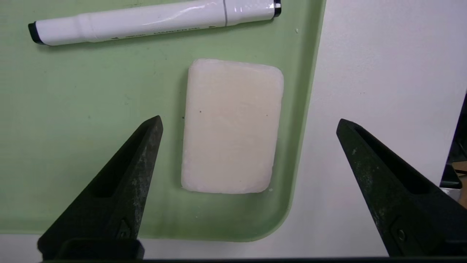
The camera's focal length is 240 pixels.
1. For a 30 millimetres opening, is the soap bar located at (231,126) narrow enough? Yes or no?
No.
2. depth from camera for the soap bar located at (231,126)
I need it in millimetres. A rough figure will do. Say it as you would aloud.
One hundred forty-seven millimetres.
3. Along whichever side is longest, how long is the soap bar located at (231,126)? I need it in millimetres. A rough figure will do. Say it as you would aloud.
Eighty-four millimetres.
